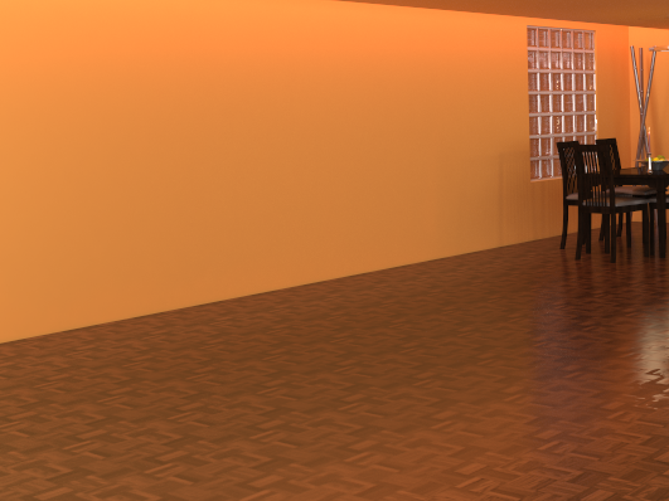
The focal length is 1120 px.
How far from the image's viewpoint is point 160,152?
20.1ft

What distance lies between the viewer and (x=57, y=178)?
567 cm

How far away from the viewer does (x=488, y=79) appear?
8.31 meters

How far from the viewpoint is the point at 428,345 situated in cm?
503

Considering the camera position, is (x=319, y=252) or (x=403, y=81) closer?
(x=319, y=252)

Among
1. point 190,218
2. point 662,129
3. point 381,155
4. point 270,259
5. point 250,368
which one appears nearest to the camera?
point 250,368

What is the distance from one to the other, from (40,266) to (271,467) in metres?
2.63

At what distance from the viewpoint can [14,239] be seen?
5522 millimetres

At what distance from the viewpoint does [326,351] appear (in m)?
5.00

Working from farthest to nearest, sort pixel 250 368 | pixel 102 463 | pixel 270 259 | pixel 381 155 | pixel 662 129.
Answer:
pixel 662 129, pixel 381 155, pixel 270 259, pixel 250 368, pixel 102 463

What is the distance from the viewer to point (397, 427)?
3.76 m

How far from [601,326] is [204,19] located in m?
2.79

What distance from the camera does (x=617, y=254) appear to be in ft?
25.6

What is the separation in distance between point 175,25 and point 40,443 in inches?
119

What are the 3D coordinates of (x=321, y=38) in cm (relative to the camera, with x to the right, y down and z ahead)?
(-8, -134, 698)

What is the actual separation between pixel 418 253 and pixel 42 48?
10.5 ft

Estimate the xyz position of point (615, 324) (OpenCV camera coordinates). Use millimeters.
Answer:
(1351, 355, 5340)

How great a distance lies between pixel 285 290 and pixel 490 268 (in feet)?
4.76

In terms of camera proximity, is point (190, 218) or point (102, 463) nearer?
point (102, 463)

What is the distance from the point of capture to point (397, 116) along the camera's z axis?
24.8 ft

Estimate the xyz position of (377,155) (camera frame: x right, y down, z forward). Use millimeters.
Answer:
(286, -636, 7432)

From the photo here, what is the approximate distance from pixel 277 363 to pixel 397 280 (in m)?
2.33

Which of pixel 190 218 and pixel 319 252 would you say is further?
pixel 319 252
